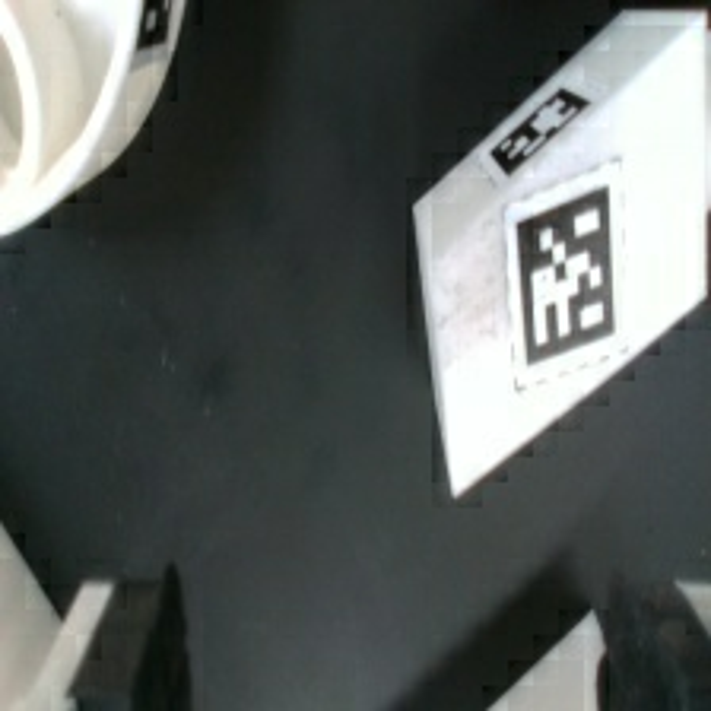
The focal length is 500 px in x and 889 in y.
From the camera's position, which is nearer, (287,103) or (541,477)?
(287,103)

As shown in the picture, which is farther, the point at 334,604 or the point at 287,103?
the point at 334,604

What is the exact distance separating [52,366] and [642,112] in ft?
0.545

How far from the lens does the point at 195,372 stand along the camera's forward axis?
0.156m

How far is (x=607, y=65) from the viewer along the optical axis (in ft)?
0.389

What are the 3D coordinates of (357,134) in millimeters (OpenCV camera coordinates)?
(-1, -34, 141)

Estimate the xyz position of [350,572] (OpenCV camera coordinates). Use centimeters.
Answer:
(-0.3, 4.3, 17.0)

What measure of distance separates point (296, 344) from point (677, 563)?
0.436 feet

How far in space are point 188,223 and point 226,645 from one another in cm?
8.5

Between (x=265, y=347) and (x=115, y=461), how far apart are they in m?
0.054

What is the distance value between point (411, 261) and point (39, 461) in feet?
0.410

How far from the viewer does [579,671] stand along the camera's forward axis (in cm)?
16.5

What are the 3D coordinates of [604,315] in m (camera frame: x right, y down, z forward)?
(0.056, -0.004, 0.115)

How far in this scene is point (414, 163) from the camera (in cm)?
14.3

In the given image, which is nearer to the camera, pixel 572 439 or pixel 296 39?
pixel 296 39

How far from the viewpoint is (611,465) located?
161 millimetres

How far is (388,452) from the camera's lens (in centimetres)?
16.1

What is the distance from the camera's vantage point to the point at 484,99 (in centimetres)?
13.9

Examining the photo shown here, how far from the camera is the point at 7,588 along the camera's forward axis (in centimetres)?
16.2

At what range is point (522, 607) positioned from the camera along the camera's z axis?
17.2 cm
